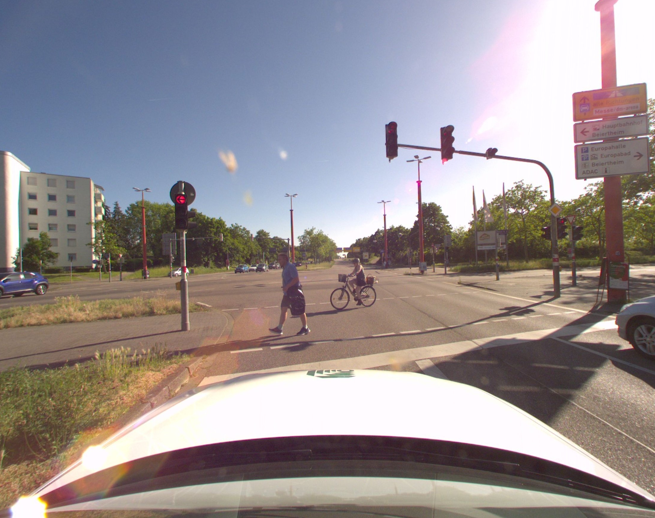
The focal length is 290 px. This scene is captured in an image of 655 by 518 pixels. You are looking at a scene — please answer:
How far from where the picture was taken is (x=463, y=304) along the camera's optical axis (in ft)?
32.5

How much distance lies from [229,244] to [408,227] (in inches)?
1747

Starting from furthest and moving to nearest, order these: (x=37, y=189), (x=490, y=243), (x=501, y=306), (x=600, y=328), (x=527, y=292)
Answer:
(x=37, y=189)
(x=490, y=243)
(x=527, y=292)
(x=501, y=306)
(x=600, y=328)

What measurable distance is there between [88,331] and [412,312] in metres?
8.59

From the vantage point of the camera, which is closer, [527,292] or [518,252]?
[527,292]

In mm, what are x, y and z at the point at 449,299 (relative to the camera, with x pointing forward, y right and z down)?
(11321, 4772, 1573)

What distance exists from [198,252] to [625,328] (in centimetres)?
6663

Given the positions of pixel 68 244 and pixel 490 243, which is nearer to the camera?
pixel 490 243

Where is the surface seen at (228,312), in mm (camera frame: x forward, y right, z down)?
(9313, -3187, 1706)

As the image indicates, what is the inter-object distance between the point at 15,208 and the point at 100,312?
63163mm

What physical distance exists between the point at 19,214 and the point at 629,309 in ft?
250

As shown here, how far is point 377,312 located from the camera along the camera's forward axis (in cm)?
879

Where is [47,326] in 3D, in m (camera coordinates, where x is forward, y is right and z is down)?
(8.03, -7.81, 1.85)

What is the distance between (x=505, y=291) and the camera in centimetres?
1370

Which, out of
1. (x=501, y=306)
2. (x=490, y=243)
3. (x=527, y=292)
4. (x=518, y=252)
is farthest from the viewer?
(x=518, y=252)

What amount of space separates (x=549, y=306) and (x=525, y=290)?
17.1ft

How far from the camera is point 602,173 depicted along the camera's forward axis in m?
9.58

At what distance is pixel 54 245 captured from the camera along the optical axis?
177 feet

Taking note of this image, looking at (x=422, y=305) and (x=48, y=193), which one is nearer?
(x=422, y=305)

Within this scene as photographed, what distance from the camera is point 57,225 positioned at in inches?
2140

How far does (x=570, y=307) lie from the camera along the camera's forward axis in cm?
918

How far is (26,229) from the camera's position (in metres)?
52.2

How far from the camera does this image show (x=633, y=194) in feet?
77.8
